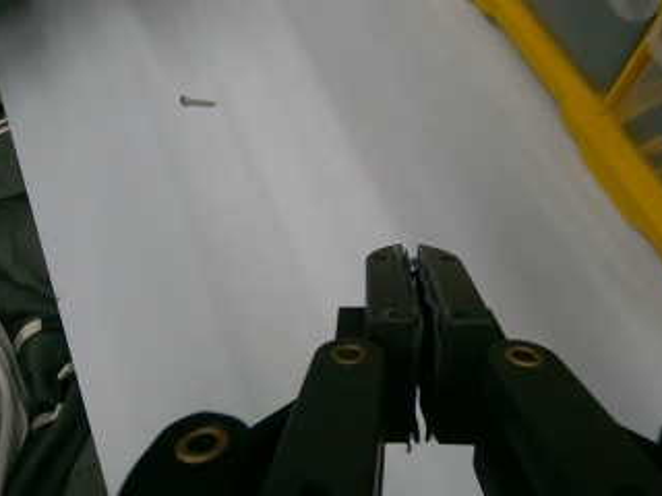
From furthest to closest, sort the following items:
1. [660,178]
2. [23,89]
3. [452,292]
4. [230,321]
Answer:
1. [23,89]
2. [230,321]
3. [660,178]
4. [452,292]

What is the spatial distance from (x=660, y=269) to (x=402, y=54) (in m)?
0.21

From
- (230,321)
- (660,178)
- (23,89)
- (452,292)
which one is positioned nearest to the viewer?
(452,292)

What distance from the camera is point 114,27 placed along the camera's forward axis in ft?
1.20

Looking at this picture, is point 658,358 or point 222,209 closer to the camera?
point 658,358

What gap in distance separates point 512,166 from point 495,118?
1.37 inches

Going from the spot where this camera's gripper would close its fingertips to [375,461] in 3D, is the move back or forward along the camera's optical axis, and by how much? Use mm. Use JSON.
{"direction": "back", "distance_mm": 62}

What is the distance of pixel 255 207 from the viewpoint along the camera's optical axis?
11.65 inches

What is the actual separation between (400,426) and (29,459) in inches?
15.07

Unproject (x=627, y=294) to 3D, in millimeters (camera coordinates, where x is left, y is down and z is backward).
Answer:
(-162, 25, -233)

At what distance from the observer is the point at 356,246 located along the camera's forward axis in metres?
0.27

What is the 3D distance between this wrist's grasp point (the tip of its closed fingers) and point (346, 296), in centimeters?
15.6

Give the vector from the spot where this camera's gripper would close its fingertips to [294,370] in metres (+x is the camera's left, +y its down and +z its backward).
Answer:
(0.037, 0.064, -0.148)

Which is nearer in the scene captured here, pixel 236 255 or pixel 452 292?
pixel 452 292

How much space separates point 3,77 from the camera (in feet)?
1.21

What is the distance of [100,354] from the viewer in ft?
0.94

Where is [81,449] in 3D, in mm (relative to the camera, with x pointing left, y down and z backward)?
(192, 156, -360)

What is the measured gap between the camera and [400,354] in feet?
0.25

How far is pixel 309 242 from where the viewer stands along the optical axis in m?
0.28

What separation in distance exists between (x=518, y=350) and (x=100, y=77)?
38.0 centimetres

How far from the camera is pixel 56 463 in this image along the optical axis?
0.35 meters

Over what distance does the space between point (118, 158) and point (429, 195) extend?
21.9 centimetres

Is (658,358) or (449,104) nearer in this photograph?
(658,358)

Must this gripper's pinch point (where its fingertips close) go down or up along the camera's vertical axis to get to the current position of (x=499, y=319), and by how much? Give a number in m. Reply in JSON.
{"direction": "down", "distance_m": 0.033}

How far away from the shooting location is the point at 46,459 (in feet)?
1.16

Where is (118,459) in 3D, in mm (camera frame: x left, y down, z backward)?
(121, 121, -265)

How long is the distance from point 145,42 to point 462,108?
248 mm
